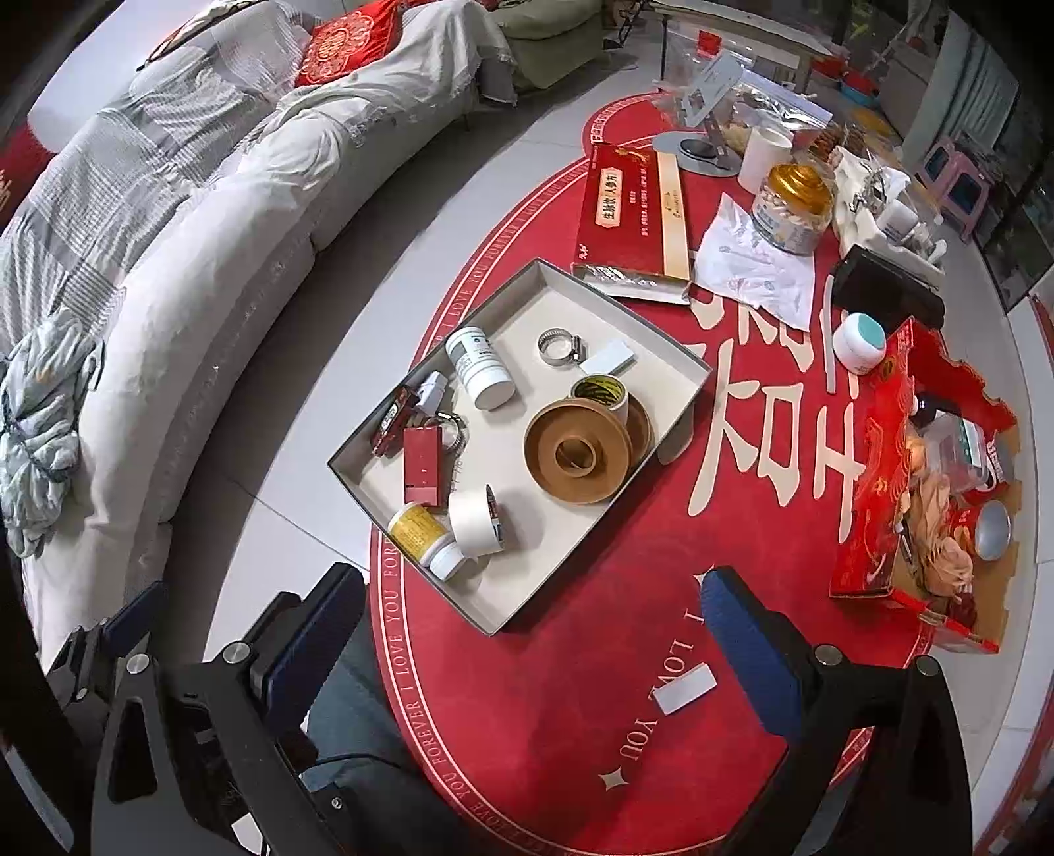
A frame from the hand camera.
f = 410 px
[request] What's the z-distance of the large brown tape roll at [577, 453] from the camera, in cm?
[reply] Around 29.9 cm.
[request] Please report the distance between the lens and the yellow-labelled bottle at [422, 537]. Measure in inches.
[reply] Around 11.4 in.
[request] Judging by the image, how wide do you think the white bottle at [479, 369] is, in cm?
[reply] Around 3.8 cm.
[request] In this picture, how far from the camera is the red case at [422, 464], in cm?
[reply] Around 32.4 cm.
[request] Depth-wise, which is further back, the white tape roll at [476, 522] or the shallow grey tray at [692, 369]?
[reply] The shallow grey tray.
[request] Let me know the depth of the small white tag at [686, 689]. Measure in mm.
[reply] Around 261 mm.
